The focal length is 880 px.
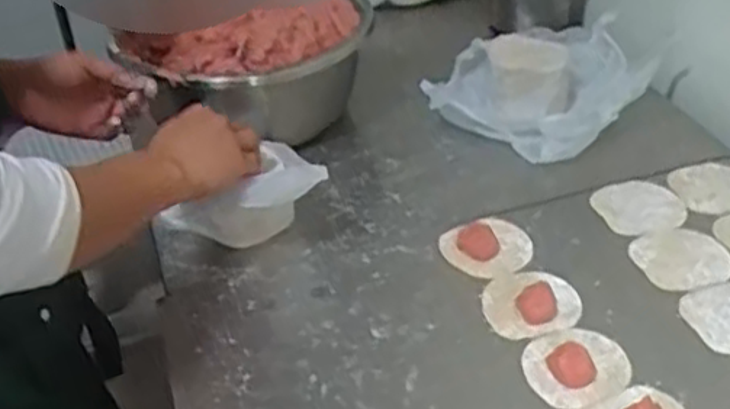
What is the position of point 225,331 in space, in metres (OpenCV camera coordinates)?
(-0.119, 0.108, 0.751)

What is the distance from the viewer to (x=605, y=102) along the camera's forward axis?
0.961 m

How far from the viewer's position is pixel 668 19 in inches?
39.39

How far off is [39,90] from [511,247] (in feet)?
1.471

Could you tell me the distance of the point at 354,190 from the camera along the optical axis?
3.003 feet

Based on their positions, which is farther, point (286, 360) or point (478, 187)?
point (478, 187)

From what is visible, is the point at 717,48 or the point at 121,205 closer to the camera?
the point at 121,205

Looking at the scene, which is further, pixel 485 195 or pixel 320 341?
pixel 485 195

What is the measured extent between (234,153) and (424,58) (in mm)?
501

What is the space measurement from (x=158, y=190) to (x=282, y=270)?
0.519ft

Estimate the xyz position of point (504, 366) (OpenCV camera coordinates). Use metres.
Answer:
(0.110, 0.128, 0.695)

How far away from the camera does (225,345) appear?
73.8cm

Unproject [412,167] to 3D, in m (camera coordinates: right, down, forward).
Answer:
(0.051, -0.040, 0.944)

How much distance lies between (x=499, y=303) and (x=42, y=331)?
0.375m

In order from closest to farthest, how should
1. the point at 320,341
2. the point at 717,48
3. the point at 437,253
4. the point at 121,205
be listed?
the point at 121,205, the point at 320,341, the point at 437,253, the point at 717,48

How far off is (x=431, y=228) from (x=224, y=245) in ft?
0.657

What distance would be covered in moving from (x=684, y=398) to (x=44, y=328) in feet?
1.649

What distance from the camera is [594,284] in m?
0.770

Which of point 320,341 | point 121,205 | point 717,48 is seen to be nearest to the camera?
point 121,205

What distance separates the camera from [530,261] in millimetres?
793

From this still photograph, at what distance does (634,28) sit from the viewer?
1.027 m

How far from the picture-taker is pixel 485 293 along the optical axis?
0.761 metres

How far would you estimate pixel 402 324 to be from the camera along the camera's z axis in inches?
29.08
